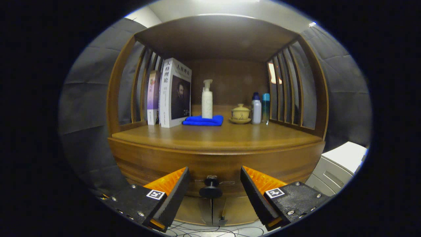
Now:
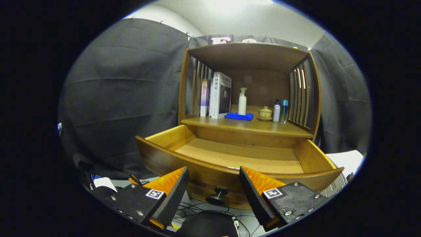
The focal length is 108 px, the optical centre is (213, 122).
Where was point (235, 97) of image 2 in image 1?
[197, 94]
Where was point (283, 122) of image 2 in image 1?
[265, 123]
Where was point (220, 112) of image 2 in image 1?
[173, 116]
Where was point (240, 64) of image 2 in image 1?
[203, 50]
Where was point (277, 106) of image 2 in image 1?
[257, 102]
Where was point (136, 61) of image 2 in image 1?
[94, 63]
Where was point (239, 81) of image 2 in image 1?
[203, 74]
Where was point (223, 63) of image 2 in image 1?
[181, 50]
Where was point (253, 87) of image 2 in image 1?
[221, 79]
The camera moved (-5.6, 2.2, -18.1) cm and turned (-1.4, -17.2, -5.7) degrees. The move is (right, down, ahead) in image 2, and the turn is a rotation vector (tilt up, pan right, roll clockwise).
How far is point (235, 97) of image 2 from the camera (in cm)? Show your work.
In image 1: (197, 94)
Lens distortion: too large to triangulate
Depth ≈ 67.6 cm
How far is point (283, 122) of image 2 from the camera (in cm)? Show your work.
In image 1: (265, 123)
Lens distortion: too large to triangulate
Depth ≈ 50.9 cm
